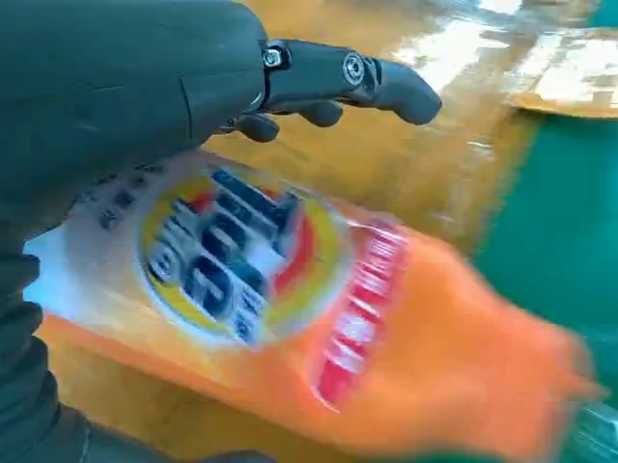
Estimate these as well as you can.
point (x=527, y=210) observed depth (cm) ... 20.1
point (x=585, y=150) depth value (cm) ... 21.9
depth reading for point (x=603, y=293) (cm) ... 17.5
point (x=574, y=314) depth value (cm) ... 17.1
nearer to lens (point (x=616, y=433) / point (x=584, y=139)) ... point (x=616, y=433)
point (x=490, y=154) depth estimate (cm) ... 21.9
